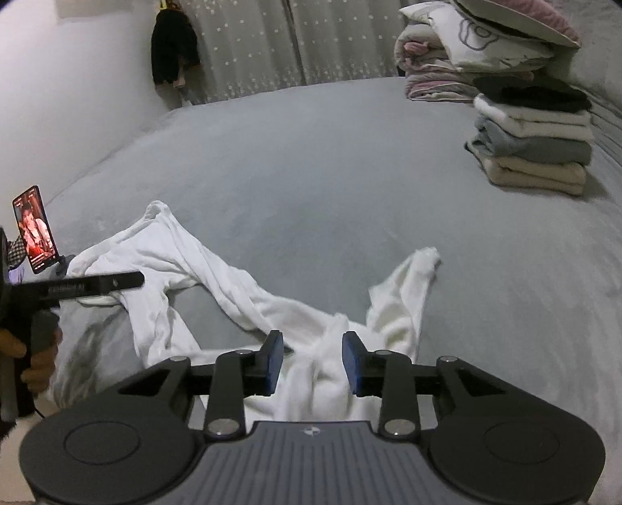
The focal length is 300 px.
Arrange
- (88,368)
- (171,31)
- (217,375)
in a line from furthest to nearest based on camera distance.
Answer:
(171,31) > (88,368) > (217,375)

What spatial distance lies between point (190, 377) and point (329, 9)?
268.2 centimetres

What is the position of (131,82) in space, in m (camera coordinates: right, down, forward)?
(-1.506, -1.457, 1.892)

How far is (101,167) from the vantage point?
105.4 cm

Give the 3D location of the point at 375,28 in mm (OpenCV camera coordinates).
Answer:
(515, -1810, 1876)

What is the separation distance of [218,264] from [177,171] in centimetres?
48.0

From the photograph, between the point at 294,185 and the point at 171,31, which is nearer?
the point at 294,185

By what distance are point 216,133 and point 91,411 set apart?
0.994 metres

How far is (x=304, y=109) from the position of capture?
3.066ft

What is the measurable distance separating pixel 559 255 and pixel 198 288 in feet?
1.382

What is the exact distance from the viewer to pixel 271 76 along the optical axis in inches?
91.42

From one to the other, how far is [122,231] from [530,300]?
615 millimetres

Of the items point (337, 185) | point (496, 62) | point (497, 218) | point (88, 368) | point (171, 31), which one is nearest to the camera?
point (88, 368)

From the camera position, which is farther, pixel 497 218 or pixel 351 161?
pixel 351 161

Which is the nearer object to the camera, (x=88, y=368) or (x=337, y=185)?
(x=88, y=368)

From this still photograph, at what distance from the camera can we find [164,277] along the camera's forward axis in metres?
0.345

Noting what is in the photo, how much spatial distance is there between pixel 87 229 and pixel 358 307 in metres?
0.654

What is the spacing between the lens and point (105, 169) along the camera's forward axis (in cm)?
98.9

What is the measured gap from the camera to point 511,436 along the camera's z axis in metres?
0.042

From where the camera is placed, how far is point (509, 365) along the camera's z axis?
18.5 cm

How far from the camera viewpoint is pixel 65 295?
0.211 m

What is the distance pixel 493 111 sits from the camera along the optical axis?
0.363 m

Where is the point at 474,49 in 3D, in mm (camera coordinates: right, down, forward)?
(491, -621, 650)
